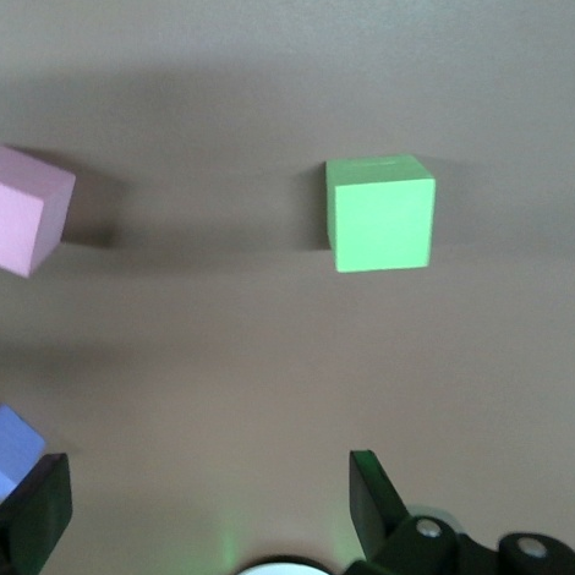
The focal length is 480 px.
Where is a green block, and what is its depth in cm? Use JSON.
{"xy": [379, 197], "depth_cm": 29.1}
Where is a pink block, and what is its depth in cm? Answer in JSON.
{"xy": [10, 198], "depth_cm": 30.0}
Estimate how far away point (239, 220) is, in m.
0.36
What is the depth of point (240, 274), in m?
0.39
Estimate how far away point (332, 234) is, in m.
0.33
